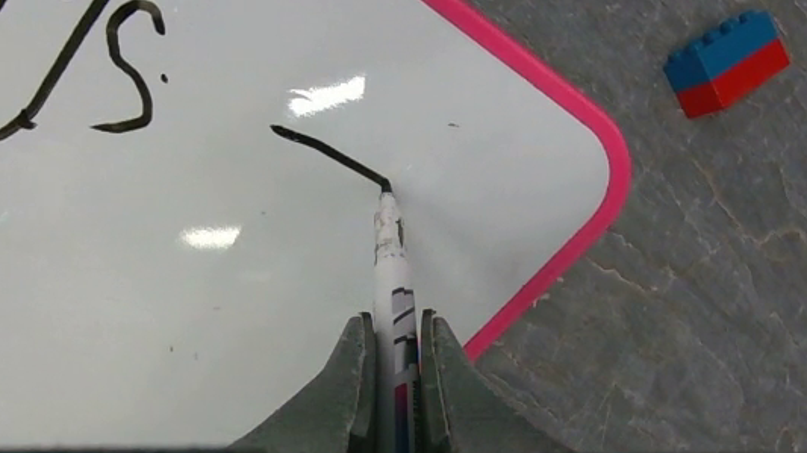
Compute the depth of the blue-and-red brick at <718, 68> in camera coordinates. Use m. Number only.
0.399
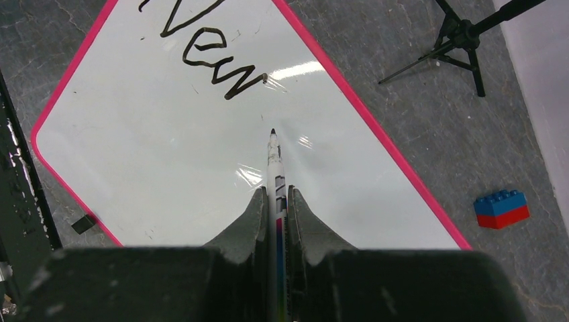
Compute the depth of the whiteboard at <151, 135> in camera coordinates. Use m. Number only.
0.238
